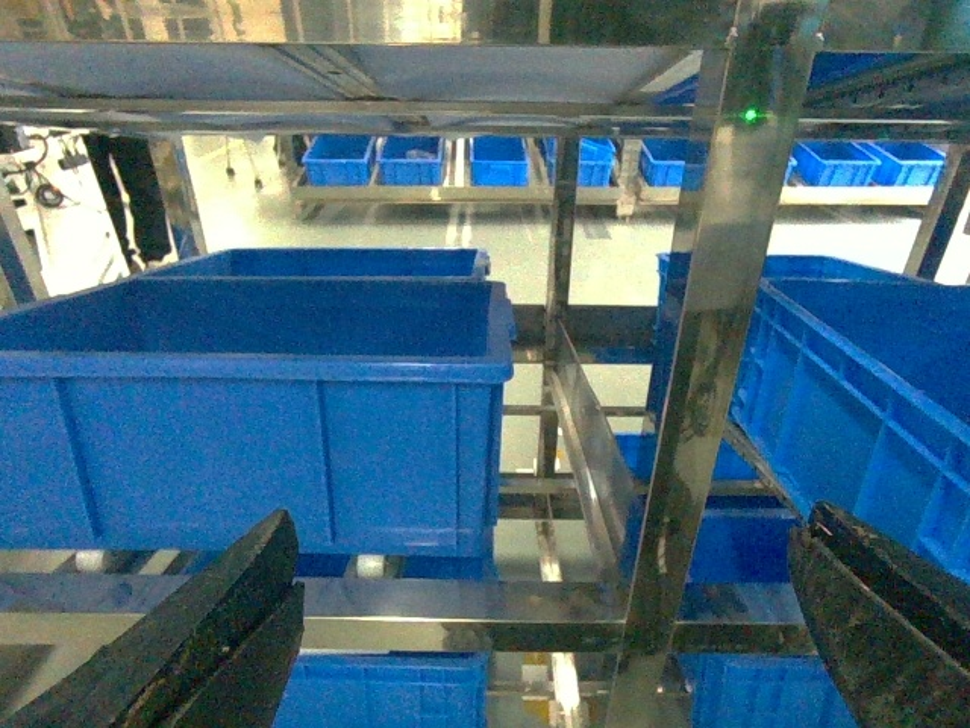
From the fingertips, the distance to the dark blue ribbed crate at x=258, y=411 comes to 39.6 centimetres.
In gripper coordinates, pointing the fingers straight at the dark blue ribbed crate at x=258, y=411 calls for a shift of 18.3 centimetres to the left and 17.9 centimetres down.
